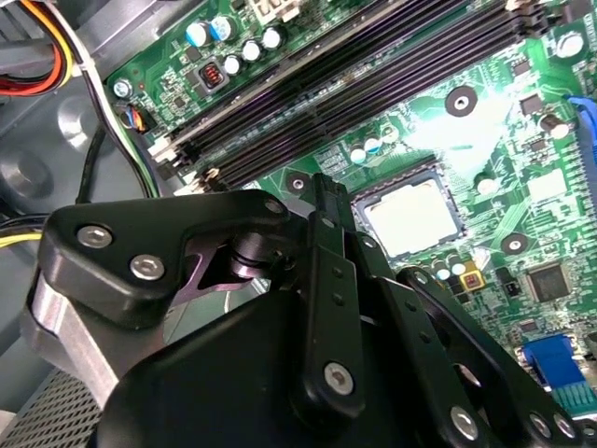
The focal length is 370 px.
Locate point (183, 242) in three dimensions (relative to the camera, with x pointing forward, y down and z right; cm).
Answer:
(8.3, 0.5, -2.6)

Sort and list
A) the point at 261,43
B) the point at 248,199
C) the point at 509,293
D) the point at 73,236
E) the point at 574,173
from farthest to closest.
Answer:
the point at 509,293
the point at 574,173
the point at 261,43
the point at 248,199
the point at 73,236

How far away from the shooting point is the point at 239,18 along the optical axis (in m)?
0.138

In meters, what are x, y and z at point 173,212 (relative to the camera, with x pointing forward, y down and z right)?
(0.090, -0.002, -0.030)

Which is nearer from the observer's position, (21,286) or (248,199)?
(248,199)

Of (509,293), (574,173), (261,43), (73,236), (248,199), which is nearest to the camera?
(73,236)

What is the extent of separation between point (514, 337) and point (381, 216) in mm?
111

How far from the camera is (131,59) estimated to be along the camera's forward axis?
151 millimetres

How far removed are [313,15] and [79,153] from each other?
0.136 m

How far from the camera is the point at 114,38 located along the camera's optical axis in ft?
0.501

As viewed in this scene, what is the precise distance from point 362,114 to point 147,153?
0.102 m

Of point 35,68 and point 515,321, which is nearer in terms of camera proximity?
point 35,68

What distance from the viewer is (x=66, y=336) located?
0.237ft

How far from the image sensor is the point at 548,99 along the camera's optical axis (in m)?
0.141

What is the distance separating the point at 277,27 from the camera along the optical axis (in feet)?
0.430

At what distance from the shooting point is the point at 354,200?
16.9 cm

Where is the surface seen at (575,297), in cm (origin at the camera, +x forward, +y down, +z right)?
(18.5, 3.8, 14.1)

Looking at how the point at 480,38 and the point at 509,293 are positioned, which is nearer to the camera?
the point at 480,38

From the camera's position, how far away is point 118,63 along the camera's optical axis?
6.16 inches

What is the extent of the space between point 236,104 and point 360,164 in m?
0.062

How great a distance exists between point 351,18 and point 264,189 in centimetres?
8.0

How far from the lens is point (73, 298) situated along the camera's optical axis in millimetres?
70

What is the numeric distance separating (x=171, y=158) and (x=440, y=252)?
13.2cm
